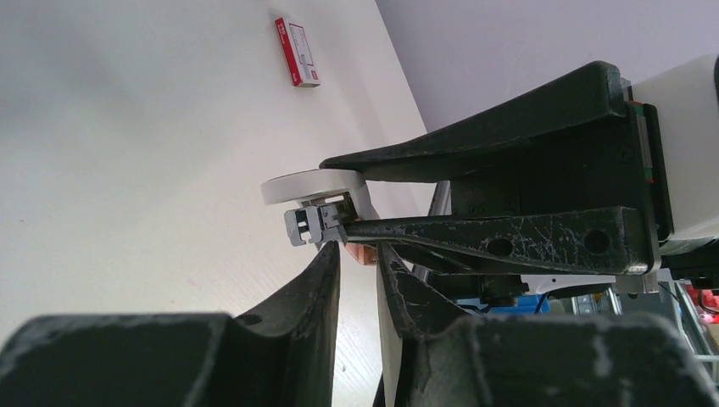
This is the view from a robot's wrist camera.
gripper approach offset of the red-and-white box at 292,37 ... 11 in
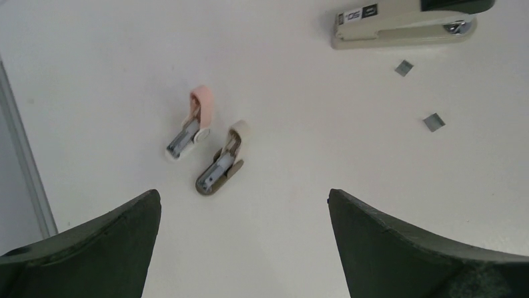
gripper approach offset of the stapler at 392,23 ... 9 in
